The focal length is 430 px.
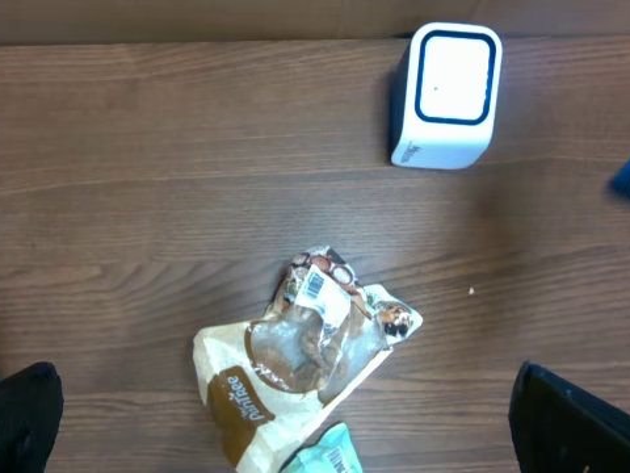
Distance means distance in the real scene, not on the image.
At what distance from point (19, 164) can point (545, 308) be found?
572mm

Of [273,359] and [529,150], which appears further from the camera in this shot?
[529,150]

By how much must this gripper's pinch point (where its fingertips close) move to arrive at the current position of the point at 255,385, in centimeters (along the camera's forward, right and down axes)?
(27.1, -4.3, 9.5)

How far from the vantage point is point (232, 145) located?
0.457m

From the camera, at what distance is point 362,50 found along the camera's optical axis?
499 millimetres

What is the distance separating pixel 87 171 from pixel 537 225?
485 mm

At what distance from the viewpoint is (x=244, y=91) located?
18.55 inches

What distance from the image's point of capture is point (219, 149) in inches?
17.87

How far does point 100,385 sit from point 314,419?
0.677 ft

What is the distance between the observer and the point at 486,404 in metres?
0.432

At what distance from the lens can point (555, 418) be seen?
0.076m

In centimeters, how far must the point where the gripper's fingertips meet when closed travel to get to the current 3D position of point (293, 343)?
30.0

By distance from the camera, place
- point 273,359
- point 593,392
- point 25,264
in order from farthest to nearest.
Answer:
1. point 593,392
2. point 25,264
3. point 273,359

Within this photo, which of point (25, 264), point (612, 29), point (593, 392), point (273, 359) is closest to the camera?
point (273, 359)

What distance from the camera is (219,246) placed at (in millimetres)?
433

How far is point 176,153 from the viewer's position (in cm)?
44.8

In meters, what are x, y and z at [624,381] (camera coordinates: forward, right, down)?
(0.453, 0.312, 0.147)

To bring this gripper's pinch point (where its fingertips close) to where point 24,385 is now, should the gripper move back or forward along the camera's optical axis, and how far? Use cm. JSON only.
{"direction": "back", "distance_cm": 2.0}

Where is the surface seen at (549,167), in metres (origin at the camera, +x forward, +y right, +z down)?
(0.494, 0.259, -0.077)

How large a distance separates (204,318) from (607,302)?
419mm

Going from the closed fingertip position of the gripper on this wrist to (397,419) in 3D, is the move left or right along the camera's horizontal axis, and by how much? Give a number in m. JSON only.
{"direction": "right", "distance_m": 0.088}

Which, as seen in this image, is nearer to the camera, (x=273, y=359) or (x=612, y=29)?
(x=273, y=359)

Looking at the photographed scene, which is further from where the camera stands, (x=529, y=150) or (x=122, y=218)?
(x=529, y=150)

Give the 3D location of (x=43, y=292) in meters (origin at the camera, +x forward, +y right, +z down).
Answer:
(0.402, -0.270, 0.056)

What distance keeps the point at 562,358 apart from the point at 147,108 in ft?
1.667

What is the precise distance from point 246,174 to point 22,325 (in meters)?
0.269

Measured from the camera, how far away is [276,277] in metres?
0.433
